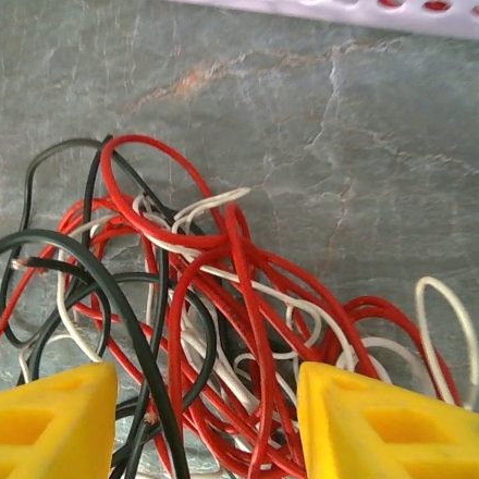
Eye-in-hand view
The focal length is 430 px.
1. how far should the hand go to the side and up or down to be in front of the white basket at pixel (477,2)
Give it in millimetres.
85 mm right; 77 mm up.
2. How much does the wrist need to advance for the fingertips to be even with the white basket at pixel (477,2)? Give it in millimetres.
81 mm.
